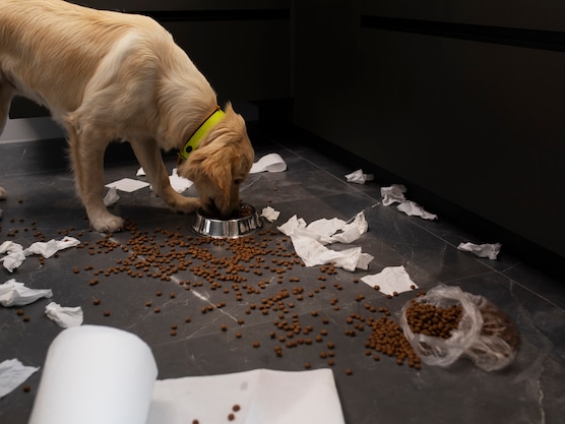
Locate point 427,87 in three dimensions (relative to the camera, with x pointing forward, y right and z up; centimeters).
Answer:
(319, 83, 71)

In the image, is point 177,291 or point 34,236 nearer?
point 177,291

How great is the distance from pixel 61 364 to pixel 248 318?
947 millimetres

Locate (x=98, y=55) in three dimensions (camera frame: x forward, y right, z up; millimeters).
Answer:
(2910, -963, 817)

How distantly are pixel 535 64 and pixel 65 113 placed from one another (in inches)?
95.5

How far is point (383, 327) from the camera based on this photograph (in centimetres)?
222

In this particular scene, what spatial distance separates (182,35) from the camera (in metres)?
4.20

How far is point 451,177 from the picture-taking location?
3.12 m

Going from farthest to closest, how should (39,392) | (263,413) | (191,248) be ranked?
(191,248), (263,413), (39,392)

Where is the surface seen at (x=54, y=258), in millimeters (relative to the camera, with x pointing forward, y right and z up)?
(2817, -1153, -236)

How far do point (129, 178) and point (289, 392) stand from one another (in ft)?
8.50

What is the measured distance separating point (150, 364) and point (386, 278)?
132 centimetres

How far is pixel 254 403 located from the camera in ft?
5.93

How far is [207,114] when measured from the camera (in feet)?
9.56

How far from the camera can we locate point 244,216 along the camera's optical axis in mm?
3222

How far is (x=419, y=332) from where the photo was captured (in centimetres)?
216

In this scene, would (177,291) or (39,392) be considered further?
(177,291)

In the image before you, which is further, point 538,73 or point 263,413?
point 538,73

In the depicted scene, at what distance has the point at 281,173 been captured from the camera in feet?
13.6

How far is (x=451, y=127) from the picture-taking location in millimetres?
3057

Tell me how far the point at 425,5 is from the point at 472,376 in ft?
6.79

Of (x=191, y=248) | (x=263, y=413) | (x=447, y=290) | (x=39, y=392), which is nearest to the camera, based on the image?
(x=39, y=392)

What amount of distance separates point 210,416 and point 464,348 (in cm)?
96
